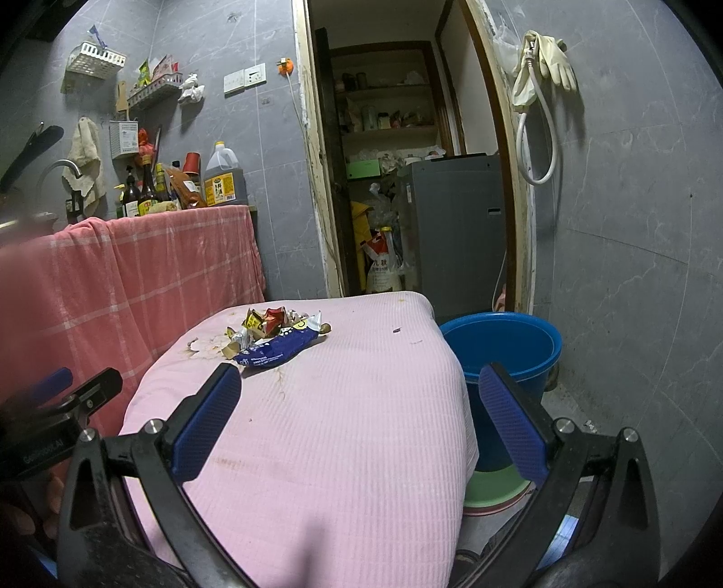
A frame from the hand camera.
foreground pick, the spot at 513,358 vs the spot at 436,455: The spot at 436,455
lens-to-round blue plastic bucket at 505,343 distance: 22.3in
